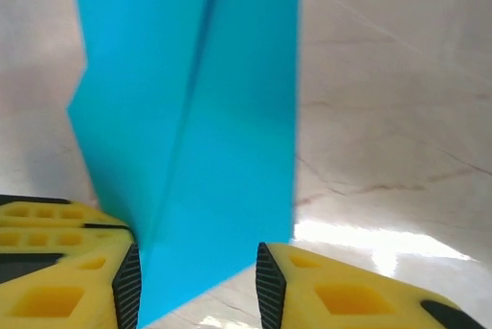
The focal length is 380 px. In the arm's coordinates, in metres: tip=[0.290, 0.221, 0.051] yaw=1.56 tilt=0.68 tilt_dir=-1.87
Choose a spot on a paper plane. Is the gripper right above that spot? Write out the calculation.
Paper plane: at (206, 81)
Going straight down, the gripper lands at: (274, 197)
Error right in the image ≈ -0.027 m
Error up in the image ≈ 0.036 m
Image right, in the arm's axes = (cos(yaw), sin(yaw)) = (cos(1.56), sin(1.56)) = (0.011, 1.000)
Image up, in the arm's axes = (-sin(yaw), cos(yaw)) = (-1.000, 0.011)
Move = error right · image right + error up · image up = -0.027 · (0.011, 1.000) + 0.036 · (-1.000, 0.011) = (-0.036, -0.027) m
Goal = tip + move = (0.290, 0.221) + (-0.036, -0.027) = (0.254, 0.194) m
Length of the move = √((-0.036)² + (-0.027)²) = 0.045 m
Lined up (within 0.02 m)? 0.045 ≥ 0.02, so no
